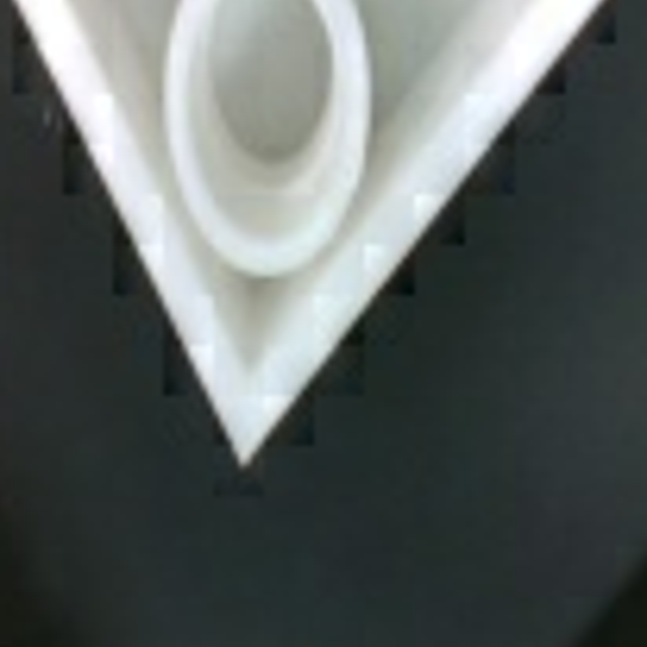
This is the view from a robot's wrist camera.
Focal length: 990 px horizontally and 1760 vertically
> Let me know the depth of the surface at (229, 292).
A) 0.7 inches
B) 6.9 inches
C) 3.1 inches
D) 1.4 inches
B
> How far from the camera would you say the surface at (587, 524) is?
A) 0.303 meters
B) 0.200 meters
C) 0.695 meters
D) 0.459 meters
B
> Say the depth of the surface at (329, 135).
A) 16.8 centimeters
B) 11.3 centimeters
A
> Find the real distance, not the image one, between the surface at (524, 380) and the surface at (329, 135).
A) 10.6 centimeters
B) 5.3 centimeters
B
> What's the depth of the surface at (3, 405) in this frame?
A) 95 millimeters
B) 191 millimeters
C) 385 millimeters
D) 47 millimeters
B
